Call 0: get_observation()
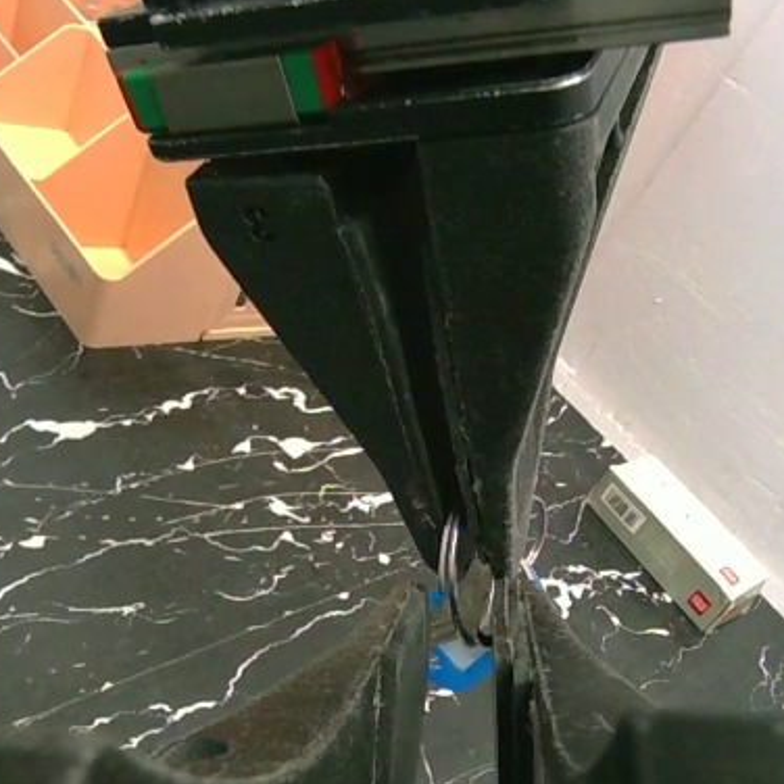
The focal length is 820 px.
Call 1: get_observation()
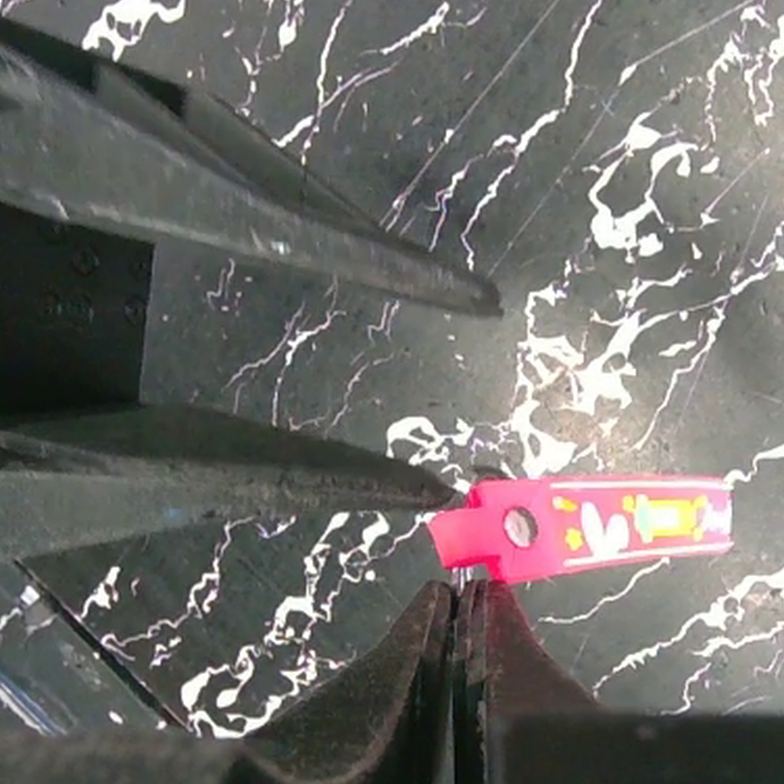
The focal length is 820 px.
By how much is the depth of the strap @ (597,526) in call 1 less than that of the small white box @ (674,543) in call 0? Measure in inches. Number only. 13.3
